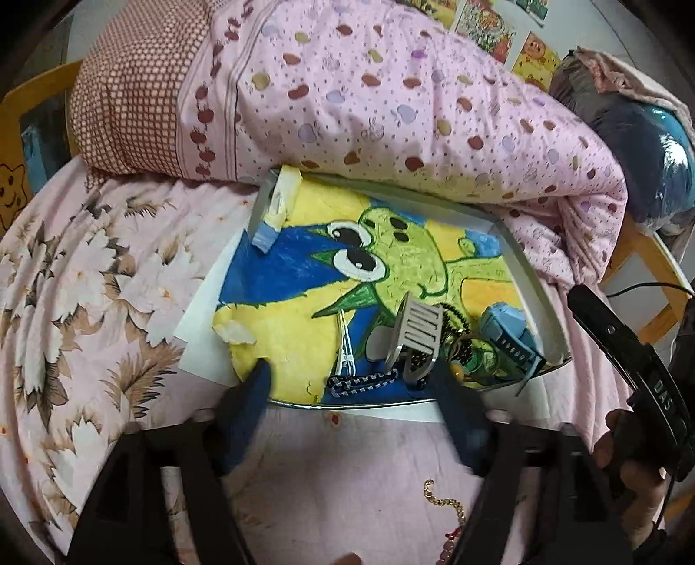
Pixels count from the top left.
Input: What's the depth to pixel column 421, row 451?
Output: It's about 0.170 m away.
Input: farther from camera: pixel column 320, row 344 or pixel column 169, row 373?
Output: Looks like pixel column 320, row 344.
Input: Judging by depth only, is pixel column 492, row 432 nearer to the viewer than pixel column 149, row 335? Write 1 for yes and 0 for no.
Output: 1
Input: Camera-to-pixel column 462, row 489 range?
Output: Pixel column 462, row 489 sits about 0.154 m away.
